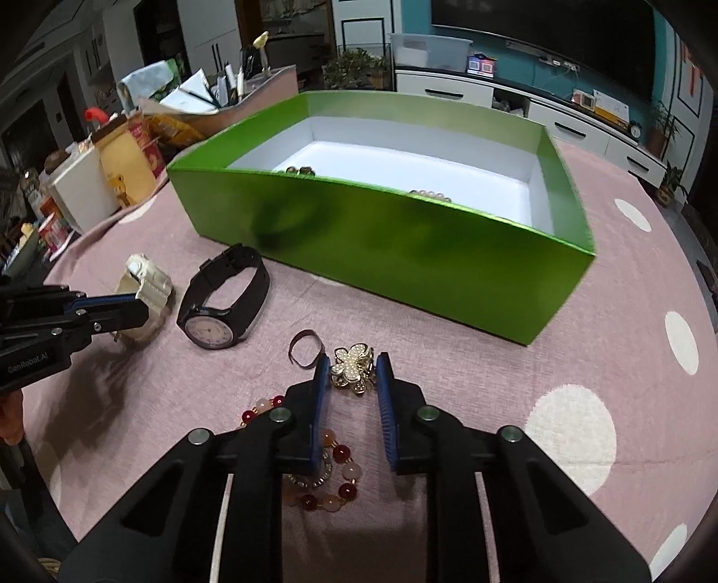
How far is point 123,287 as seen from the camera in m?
0.157

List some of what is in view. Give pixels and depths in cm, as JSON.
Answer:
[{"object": "gold butterfly brooch", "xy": [355, 368], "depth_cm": 12.5}]

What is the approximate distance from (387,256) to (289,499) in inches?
4.98

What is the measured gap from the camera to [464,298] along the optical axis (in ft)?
0.430

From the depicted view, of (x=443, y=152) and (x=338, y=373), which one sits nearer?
(x=338, y=373)

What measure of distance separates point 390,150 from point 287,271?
0.665ft

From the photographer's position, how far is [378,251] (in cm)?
13.5

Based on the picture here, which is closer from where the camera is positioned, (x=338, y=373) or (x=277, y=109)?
(x=338, y=373)

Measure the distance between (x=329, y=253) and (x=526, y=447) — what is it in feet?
0.434

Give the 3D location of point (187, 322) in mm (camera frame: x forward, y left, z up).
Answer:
(134, 93, -18)

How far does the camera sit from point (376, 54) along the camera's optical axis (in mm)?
1403

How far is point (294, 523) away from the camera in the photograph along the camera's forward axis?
9.0cm

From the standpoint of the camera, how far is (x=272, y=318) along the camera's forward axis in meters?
0.162

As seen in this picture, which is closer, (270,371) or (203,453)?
(203,453)

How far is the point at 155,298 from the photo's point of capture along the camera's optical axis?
153 mm

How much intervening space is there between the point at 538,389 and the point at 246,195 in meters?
0.199

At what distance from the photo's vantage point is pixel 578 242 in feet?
0.306

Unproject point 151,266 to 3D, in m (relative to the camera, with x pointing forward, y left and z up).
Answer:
(0.152, 0.140, 0.017)
